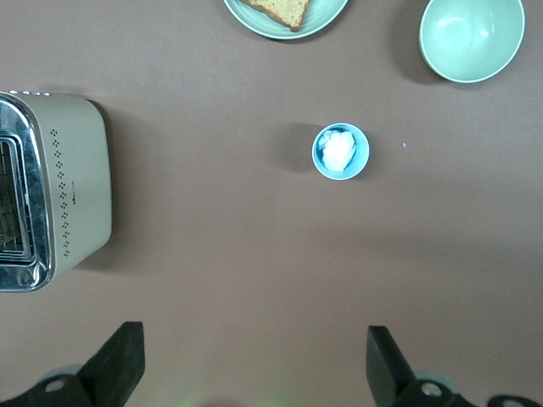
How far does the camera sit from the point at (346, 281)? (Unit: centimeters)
About 64.4 cm.
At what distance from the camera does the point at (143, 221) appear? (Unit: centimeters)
About 64.4 cm.
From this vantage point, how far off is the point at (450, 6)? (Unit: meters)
About 0.518 m.
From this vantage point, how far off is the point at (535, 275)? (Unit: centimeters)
About 61.7 cm.
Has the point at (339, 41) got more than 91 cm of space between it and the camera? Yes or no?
No.
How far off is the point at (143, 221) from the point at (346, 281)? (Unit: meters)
About 0.359 m.
